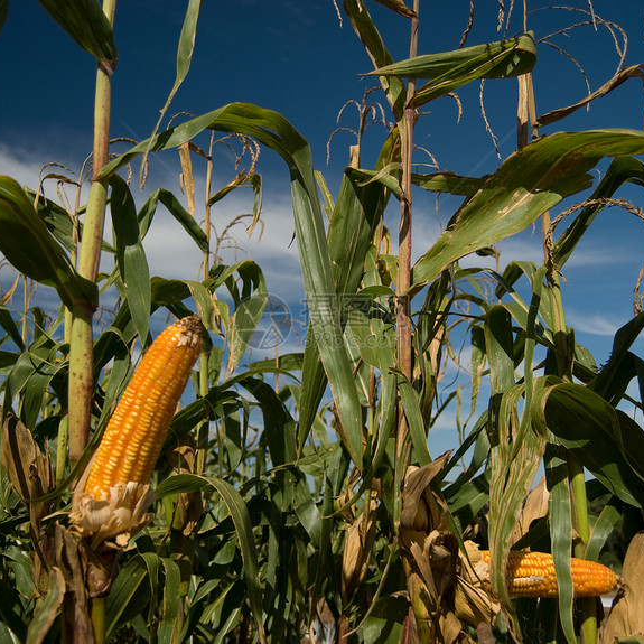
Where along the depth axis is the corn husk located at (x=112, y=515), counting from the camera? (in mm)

613 mm.

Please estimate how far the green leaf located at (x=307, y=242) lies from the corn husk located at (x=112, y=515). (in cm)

35.7 cm.

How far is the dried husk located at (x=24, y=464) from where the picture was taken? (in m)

0.743 m.

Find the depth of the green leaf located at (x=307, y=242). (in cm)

77.0 cm.

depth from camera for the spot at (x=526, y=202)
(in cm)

77.8 cm.

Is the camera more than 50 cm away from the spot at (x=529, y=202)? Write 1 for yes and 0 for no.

1

